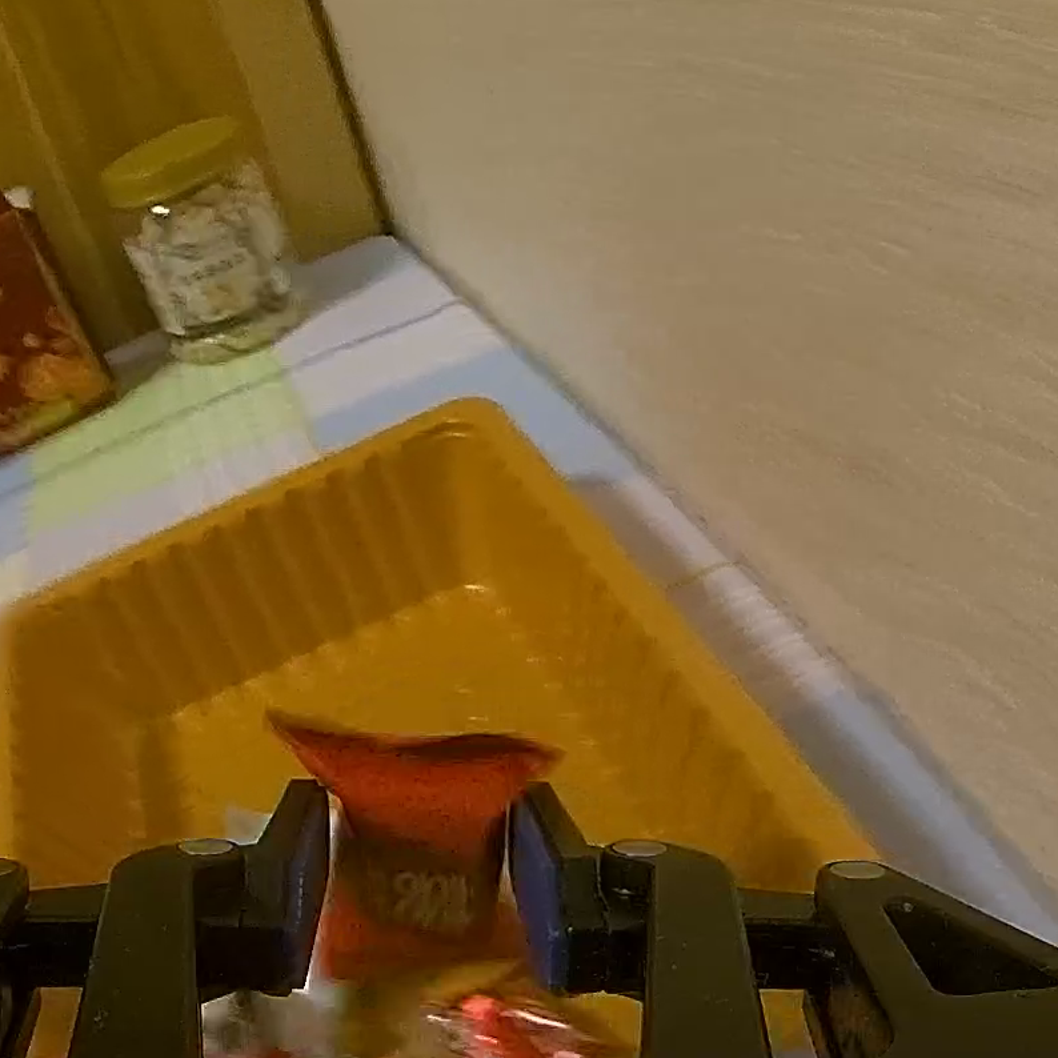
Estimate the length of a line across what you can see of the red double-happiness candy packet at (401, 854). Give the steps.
Physical size ≈ 3.2 cm
Edges: (391, 970), (413, 737)
Size in pixels = sqrt((413 - 391)^2 + (970 - 737)^2) = 234 px
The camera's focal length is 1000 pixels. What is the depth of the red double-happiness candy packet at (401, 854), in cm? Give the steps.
Depth = focal length * physical size / size in pixels = 1000 * 3.2 / 234 = 13.7 cm
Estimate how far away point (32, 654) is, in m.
0.355
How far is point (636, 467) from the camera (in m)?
0.430
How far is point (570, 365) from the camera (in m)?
0.467
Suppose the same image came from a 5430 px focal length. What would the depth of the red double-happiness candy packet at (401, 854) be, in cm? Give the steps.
Depth = focal length * physical size / size in pixels = 5430 * 3.2 / 234 = 74.3 cm
